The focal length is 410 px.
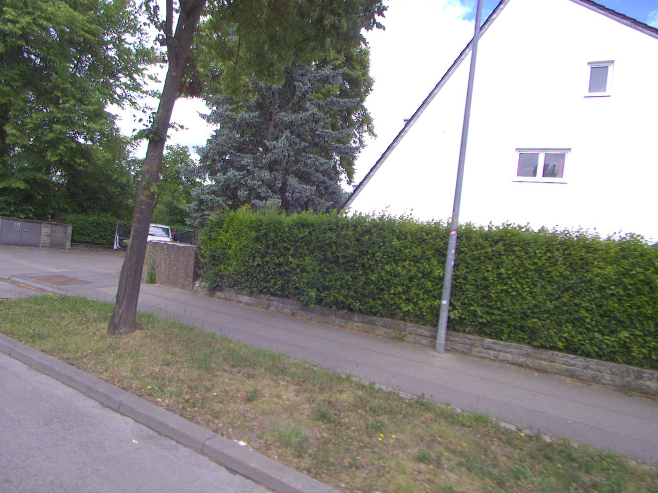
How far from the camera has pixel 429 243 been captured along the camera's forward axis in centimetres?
727

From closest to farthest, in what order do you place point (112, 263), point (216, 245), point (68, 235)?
point (216, 245) < point (112, 263) < point (68, 235)

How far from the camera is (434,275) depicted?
7.01 metres

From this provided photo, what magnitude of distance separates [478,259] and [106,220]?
19.7 meters

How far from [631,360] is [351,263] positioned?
442 cm

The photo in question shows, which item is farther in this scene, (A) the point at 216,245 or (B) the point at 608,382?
(A) the point at 216,245

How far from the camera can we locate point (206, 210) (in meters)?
19.1

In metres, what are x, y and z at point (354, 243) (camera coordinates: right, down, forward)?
(0.48, -0.04, 7.85)

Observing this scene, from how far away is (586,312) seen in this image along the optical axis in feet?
19.7

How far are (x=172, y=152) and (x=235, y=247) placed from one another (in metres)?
20.2

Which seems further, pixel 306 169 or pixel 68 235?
pixel 68 235

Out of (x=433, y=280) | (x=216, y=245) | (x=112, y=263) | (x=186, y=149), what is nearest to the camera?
(x=433, y=280)

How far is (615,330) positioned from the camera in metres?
5.82

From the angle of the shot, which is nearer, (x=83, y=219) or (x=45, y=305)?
(x=45, y=305)

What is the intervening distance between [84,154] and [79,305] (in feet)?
48.8

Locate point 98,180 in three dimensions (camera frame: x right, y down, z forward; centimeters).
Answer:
(-1191, -329, 2053)

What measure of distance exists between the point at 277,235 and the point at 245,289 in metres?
1.43

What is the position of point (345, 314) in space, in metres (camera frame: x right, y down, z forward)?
(0.31, 1.26, 7.80)

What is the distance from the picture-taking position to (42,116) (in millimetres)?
16039

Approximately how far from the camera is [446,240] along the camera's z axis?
7179 millimetres

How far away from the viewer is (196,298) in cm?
927

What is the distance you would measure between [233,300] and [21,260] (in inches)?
360

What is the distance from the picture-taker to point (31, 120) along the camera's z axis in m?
15.8
